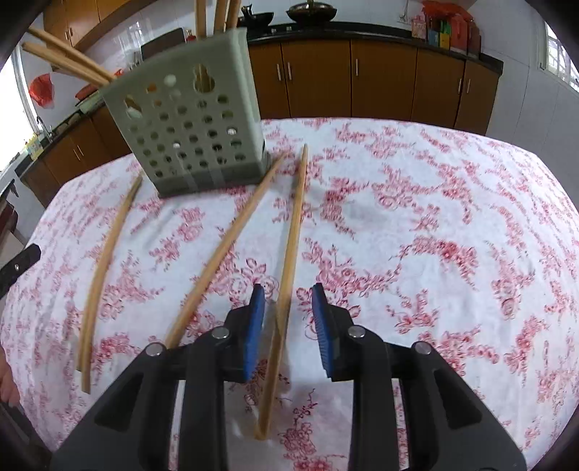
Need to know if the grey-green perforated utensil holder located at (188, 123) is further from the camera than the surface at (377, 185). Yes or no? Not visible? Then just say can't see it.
No
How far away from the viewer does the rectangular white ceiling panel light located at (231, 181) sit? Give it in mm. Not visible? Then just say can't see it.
can't see it
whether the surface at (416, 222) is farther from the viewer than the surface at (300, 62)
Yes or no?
No
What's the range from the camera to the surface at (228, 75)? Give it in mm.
126 millimeters
